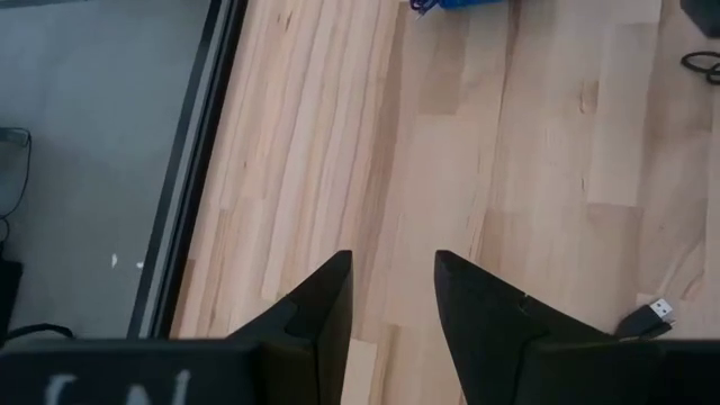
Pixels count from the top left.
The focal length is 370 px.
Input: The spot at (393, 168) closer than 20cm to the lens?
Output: no
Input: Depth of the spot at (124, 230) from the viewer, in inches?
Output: 67.4
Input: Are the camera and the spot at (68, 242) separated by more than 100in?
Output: no
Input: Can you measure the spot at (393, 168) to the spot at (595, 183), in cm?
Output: 20.6
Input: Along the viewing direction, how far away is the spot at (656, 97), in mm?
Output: 348
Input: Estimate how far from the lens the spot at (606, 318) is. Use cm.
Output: 32.9
